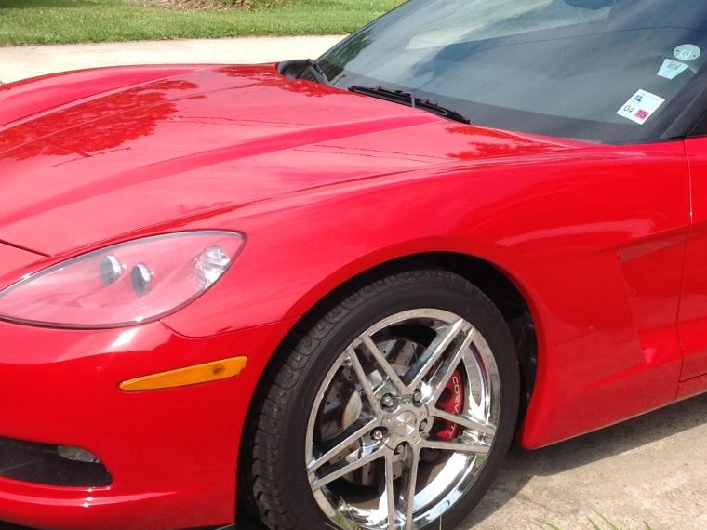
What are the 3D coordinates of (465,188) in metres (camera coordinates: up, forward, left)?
(0.18, 3.46, -0.27)

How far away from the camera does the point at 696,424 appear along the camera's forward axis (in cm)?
442

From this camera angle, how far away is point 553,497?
3886 mm

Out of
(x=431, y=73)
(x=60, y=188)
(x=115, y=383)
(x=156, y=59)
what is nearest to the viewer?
(x=115, y=383)

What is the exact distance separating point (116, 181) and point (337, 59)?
1362mm

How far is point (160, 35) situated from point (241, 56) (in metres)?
1.24

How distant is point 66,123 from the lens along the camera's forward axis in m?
4.14

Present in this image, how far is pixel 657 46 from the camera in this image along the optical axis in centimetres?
415

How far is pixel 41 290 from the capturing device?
10.5ft

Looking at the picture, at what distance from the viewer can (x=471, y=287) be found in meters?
3.47

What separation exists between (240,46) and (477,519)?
7.95m

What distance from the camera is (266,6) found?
1487 cm

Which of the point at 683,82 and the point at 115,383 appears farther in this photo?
the point at 683,82

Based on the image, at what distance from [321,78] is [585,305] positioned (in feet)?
4.47

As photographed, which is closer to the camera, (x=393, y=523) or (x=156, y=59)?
(x=393, y=523)

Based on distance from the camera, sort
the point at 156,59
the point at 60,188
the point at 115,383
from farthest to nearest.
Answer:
the point at 156,59
the point at 60,188
the point at 115,383

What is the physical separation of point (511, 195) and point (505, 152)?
7.8 inches

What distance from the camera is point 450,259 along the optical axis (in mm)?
3492

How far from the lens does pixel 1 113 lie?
4.33 m

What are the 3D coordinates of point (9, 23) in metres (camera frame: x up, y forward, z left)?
(1.95, 12.11, 2.77)

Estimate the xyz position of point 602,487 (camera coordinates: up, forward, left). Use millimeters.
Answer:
(-619, 3952, -690)

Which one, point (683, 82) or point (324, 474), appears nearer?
point (324, 474)

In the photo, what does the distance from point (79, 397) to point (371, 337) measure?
0.68 m
